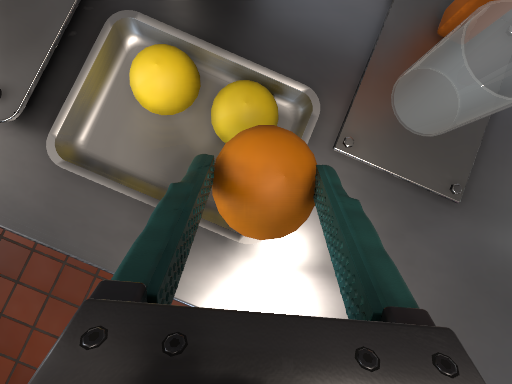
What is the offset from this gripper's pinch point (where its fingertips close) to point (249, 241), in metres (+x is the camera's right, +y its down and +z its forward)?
(-0.011, 0.059, 0.103)

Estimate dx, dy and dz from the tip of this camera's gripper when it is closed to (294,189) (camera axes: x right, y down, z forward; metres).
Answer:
(0.015, 0.010, -0.020)

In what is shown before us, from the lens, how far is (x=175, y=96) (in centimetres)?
27.7

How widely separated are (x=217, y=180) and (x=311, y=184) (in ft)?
0.171

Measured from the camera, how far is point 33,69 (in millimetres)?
279

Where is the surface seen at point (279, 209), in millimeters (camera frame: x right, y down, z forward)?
(12, 9, 148)

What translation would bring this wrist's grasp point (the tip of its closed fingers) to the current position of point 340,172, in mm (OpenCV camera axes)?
(87, -10, 139)

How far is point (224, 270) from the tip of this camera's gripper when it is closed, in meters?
0.159

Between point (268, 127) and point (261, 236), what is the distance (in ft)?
0.205

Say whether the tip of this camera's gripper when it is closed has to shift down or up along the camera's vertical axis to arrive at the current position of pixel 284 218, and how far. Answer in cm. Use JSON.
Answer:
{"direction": "down", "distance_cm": 2.6}

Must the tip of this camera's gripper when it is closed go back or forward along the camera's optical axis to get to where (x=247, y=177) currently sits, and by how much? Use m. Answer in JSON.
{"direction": "back", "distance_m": 0.022}

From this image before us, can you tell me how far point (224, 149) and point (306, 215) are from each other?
6.1cm

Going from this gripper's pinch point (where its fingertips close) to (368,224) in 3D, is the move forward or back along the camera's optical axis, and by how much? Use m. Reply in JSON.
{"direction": "back", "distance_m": 0.055}

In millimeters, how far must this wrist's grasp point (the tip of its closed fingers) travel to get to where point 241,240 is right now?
120

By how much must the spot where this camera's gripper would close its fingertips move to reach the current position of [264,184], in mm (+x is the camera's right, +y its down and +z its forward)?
(0, 8, -24)

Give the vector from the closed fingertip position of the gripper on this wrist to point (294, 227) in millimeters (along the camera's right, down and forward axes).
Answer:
(18, 32, -4)

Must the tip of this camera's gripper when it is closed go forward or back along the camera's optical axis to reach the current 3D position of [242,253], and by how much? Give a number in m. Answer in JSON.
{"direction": "forward", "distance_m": 0.127}

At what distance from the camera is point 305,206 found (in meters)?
0.156

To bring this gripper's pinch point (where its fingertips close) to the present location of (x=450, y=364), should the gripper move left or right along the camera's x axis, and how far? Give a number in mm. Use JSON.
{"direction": "right", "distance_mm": 33}

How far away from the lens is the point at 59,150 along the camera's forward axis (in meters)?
0.271
